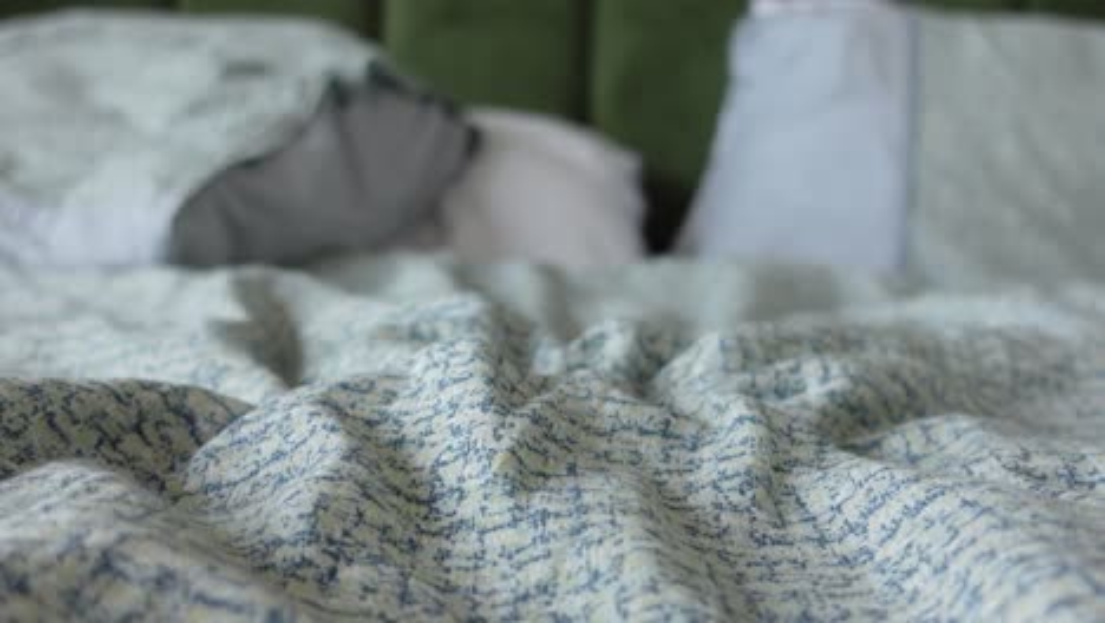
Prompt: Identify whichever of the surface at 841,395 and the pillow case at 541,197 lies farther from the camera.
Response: The pillow case at 541,197

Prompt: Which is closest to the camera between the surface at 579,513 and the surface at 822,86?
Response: The surface at 579,513

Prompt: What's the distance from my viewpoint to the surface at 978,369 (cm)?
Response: 161 cm

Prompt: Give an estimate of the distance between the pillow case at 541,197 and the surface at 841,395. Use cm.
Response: 74 cm

